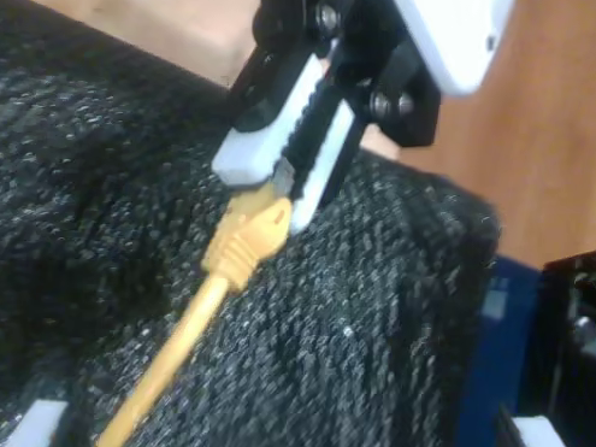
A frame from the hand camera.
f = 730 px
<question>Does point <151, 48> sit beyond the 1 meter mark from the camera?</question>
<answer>nope</answer>
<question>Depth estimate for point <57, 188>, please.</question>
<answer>0.472 meters</answer>
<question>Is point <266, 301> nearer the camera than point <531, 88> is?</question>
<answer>yep</answer>
